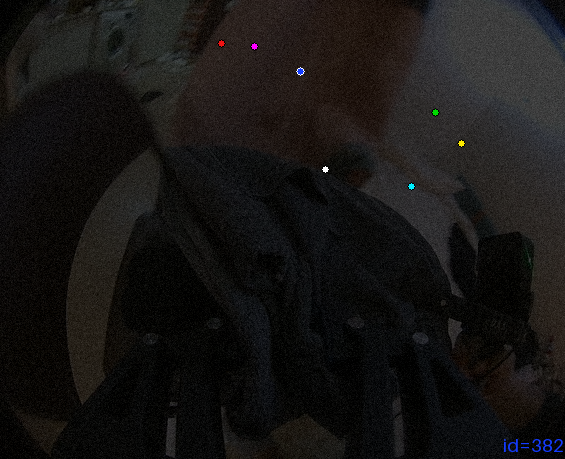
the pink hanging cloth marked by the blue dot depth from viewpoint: 40.3 centimeters.
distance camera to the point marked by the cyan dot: 97.0 centimeters.
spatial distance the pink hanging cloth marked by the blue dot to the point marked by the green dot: 157.3 centimeters.
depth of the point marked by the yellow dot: 136.5 centimeters.
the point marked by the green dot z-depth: 126.0 centimeters.
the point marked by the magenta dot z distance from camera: 30.5 centimeters.
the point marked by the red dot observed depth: 29.0 centimeters.
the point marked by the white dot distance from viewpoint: 43.9 centimeters.
